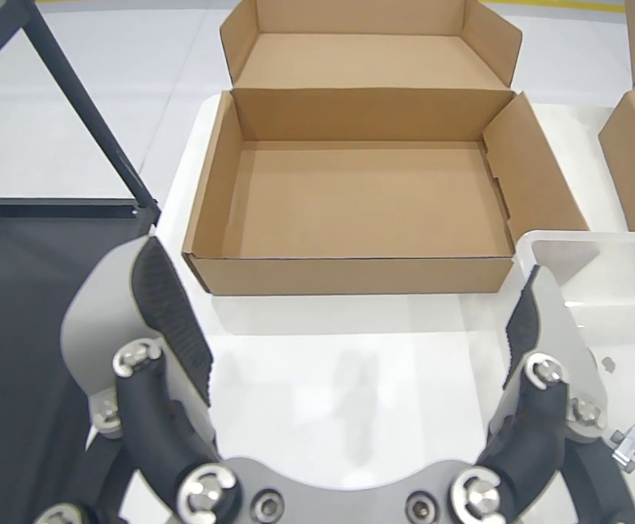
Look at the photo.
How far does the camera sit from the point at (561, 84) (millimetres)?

1364 mm.

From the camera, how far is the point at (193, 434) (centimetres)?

8.1 cm.

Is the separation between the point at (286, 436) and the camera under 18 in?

Yes.

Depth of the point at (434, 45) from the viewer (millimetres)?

482 mm.

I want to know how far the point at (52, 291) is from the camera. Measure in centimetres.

52.0 cm.

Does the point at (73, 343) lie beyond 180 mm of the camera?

No.

